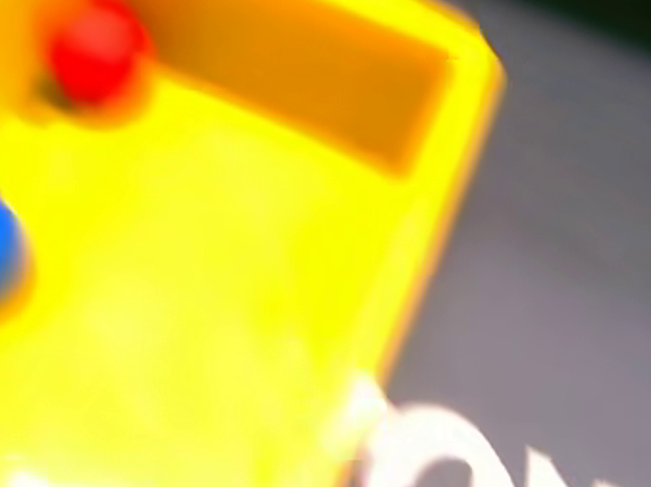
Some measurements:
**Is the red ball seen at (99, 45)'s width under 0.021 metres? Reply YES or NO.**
NO.

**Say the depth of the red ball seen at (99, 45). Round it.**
Estimated at 22 centimetres.

